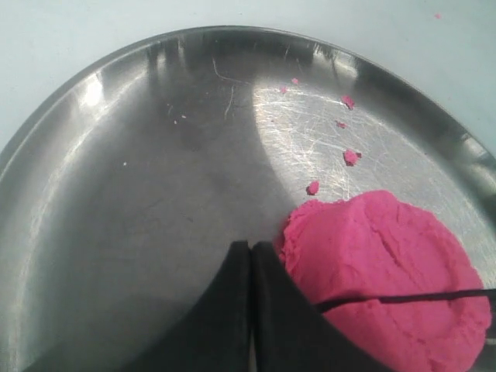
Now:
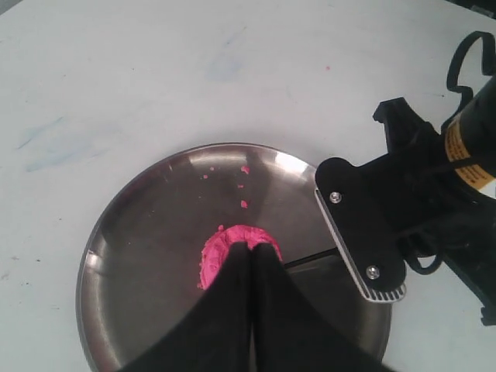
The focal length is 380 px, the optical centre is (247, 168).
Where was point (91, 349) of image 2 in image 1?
out of view
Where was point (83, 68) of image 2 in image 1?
out of view
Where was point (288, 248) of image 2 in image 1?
hidden
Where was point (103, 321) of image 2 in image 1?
out of view
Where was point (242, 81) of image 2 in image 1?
out of view
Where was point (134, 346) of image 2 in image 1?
out of view
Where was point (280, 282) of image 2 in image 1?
on the gripper
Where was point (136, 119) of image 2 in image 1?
out of view
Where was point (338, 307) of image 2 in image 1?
out of view
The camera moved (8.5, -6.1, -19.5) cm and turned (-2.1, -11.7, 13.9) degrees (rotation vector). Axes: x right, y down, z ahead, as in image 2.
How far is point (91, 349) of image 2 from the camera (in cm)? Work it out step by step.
In image 1: out of view, so can't triangulate
Depth by eye: about 29.0 cm
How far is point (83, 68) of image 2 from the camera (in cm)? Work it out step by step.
In image 1: out of view, so can't triangulate
Depth by eye: about 47.7 cm
